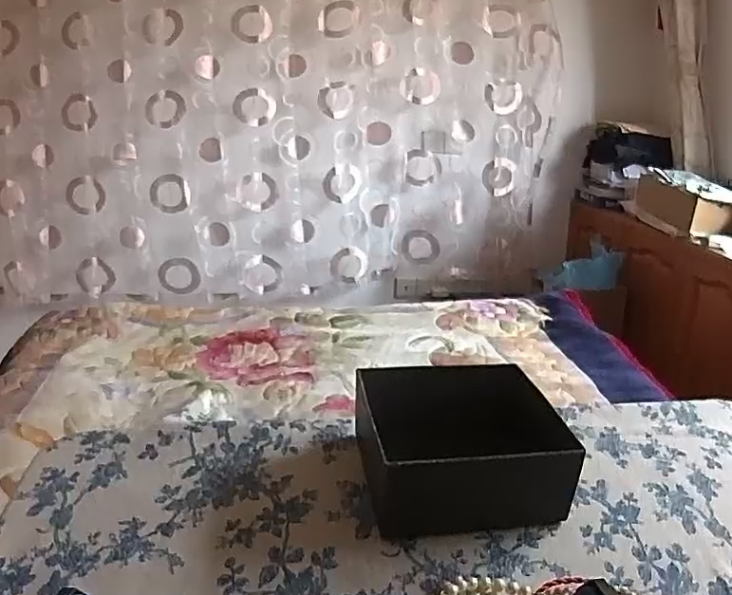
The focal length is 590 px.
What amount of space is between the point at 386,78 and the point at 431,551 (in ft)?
6.693

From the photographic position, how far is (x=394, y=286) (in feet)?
7.738

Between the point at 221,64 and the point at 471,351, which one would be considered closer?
the point at 471,351

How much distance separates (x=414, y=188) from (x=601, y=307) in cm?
83.2

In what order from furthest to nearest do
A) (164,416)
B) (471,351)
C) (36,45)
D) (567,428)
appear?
(36,45) → (471,351) → (164,416) → (567,428)

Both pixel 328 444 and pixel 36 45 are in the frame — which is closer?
pixel 328 444

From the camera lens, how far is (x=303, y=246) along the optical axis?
224.3 cm

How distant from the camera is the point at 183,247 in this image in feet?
7.044

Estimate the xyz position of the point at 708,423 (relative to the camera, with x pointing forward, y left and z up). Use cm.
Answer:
(47.7, -32.7, -10.2)

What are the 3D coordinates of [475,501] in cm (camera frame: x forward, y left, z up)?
(32.8, -6.6, -11.9)

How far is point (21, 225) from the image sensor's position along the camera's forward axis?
197.6 centimetres

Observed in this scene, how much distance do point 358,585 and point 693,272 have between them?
1.751 meters

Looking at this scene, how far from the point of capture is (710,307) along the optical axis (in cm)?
159.0

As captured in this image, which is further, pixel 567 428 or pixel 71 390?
pixel 71 390

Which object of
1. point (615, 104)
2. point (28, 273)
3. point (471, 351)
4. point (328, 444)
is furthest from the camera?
point (615, 104)

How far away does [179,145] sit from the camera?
6.688ft

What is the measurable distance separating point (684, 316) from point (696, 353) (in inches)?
5.12

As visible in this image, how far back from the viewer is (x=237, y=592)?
285 millimetres

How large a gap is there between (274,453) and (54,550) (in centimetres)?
17.7

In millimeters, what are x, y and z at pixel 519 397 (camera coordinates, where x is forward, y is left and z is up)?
(427, -117, -72)

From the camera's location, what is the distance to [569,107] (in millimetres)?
2262

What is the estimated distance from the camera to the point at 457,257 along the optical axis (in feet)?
7.694

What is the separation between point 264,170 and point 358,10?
71.1cm
